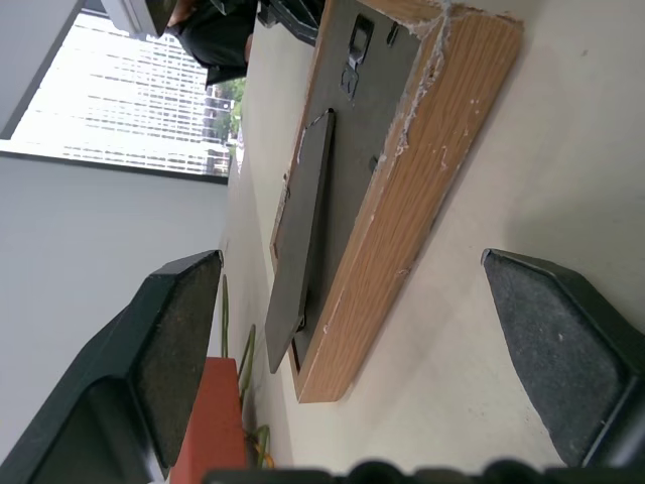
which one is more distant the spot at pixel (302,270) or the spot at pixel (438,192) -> Farther: the spot at pixel (302,270)
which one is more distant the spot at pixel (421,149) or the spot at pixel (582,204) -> Farther: the spot at pixel (421,149)
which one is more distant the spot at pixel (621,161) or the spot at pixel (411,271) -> Farther: the spot at pixel (411,271)
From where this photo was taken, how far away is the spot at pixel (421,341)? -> I'd estimate 5.0 inches.
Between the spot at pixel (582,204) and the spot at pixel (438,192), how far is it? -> About 1.6 inches.
